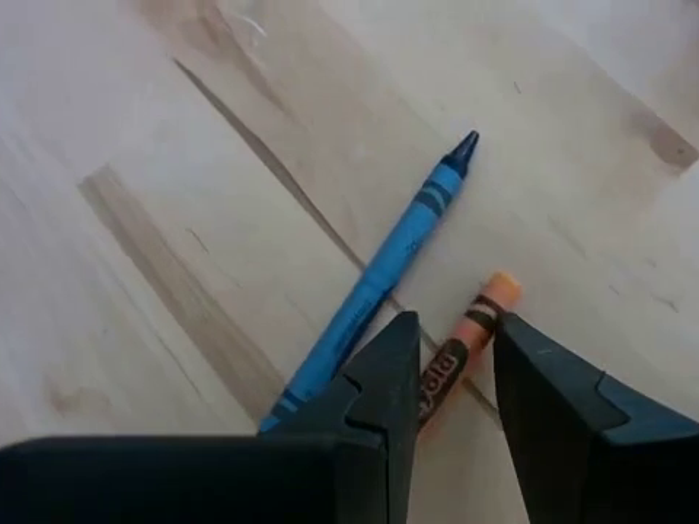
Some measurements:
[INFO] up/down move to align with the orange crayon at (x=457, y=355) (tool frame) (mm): down by 4
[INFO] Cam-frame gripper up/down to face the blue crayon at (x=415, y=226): up
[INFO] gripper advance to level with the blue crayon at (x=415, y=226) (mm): 17
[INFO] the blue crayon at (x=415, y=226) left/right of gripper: left
